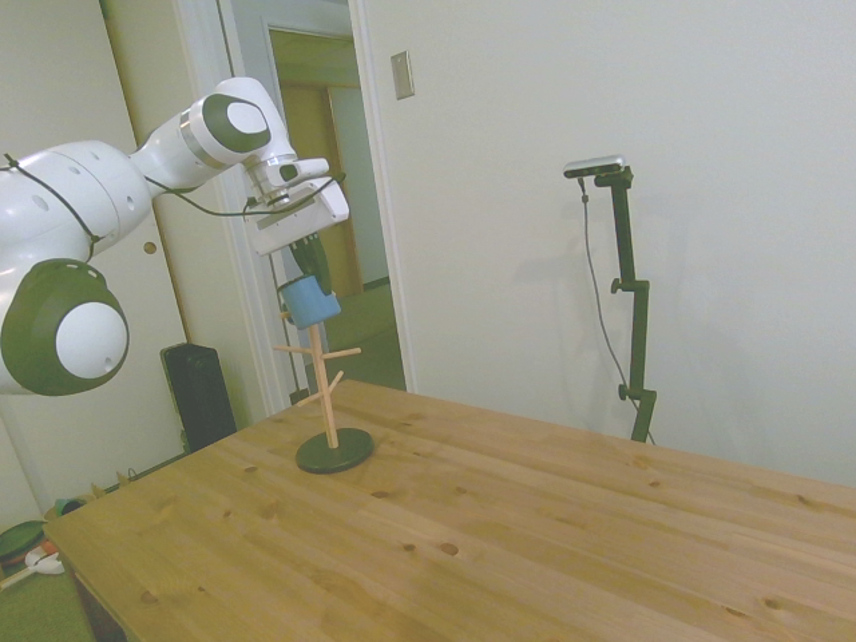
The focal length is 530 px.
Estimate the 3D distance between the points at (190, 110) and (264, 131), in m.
0.10
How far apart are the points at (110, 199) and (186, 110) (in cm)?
24.9
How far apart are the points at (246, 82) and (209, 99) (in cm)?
9.9
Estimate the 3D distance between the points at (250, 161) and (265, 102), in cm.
9.2
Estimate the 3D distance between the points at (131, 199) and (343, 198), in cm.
31.3
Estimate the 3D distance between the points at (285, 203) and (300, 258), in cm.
9.0
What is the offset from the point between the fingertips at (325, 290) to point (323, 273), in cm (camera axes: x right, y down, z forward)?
-0.1, -2.7, -1.6
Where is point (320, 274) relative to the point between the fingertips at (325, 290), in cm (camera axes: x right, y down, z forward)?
-0.5, -2.5, -2.1
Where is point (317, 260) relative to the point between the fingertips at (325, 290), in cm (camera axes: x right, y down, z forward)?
-0.8, -4.8, -2.6
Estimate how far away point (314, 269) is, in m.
0.85
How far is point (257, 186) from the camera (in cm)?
81.1
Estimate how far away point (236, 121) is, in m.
0.72
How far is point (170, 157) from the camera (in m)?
0.74
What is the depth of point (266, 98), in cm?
80.3
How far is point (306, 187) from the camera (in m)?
0.79
